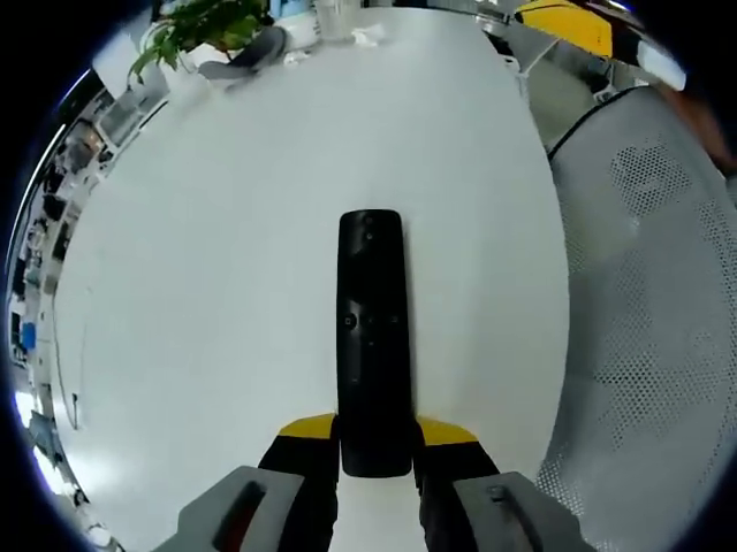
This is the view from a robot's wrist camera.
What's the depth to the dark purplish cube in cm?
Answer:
not in the image
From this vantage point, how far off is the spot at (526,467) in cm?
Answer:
10.8 centimeters
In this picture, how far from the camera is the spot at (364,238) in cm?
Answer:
12.2 centimeters
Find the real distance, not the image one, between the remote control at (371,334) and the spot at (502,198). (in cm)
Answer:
14.0 centimeters
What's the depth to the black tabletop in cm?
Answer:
no black tabletop in this image
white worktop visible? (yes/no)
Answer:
yes
